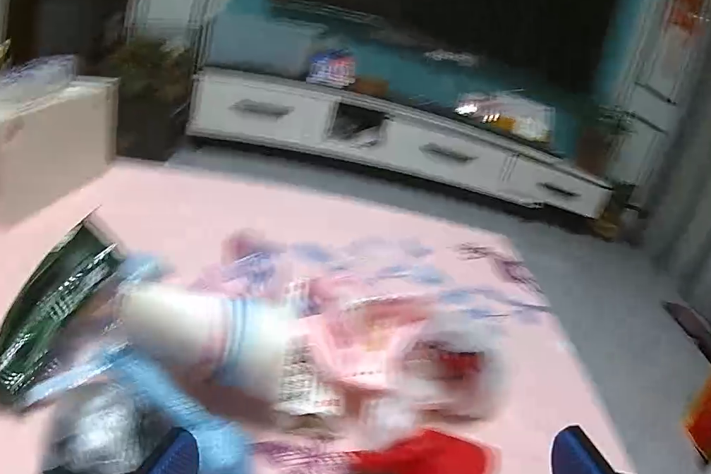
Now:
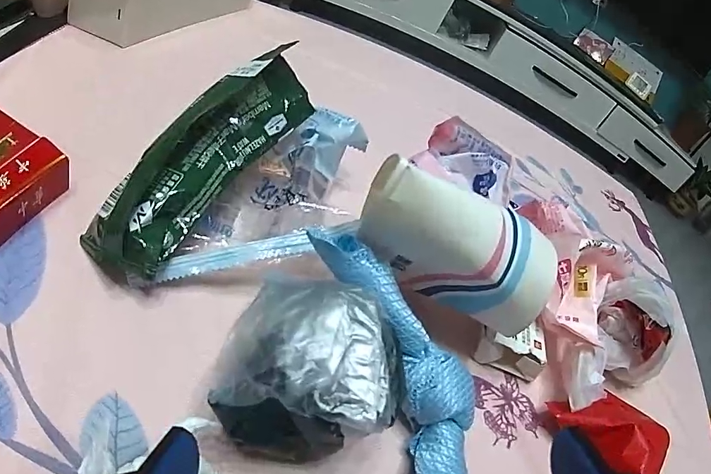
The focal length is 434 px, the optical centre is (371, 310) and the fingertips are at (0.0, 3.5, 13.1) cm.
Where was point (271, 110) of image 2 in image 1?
[87, 268]
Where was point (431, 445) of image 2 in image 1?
out of view
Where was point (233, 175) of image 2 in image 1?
[69, 319]
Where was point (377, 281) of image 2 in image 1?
[141, 377]
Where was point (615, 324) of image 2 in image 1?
[428, 364]
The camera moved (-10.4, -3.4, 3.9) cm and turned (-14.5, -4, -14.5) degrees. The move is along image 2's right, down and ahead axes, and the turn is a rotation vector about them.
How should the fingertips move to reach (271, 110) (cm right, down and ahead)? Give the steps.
Match in image 1: (87, 268)
Lens distortion: too large to triangulate
Estimated depth ≈ 20.7 cm
Right of the camera ≈ -5.2 cm
Down from the camera ≈ -10.5 cm
From the fingertips = (right, down, depth) − fingertips = (-5.2, -10.5, 20.7) − (0.0, 3.5, 13.1) = (-5.2, -14.0, 7.6) cm
Between the fingers? no
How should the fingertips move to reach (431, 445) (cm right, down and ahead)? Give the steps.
Match in image 1: out of view, so can't triangulate
Estimated depth ≈ 17.5 cm
Right of the camera ≈ 2.5 cm
Down from the camera ≈ 5.7 cm
From the fingertips = (right, down, depth) − fingertips = (2.5, 5.7, 17.5) − (0.0, 3.5, 13.1) = (2.5, 2.2, 4.4) cm
Between the fingers? no
